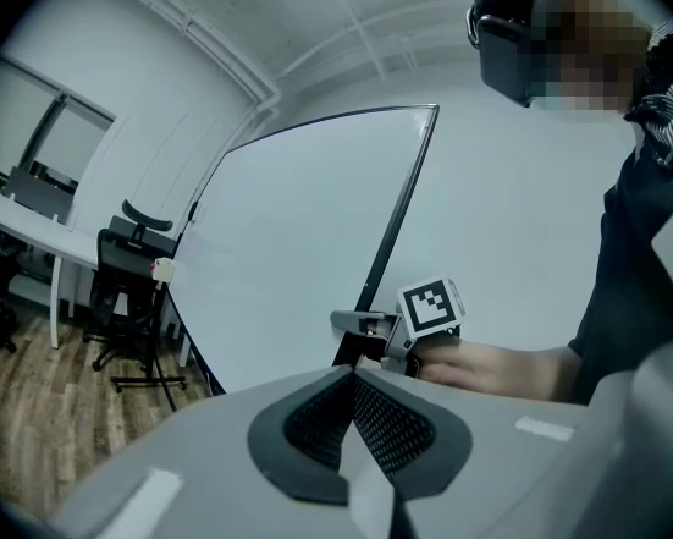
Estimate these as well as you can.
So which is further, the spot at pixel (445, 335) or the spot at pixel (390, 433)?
the spot at pixel (445, 335)
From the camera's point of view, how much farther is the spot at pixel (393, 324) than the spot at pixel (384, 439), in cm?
approx. 16 centimeters
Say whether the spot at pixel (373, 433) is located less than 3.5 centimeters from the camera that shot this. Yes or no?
no
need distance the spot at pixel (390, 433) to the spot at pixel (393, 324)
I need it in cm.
approx. 17 centimeters
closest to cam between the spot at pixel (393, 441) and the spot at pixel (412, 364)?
the spot at pixel (393, 441)
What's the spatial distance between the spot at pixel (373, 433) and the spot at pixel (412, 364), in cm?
approx. 16 centimeters
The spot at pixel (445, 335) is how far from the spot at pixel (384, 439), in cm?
approx. 17 centimeters
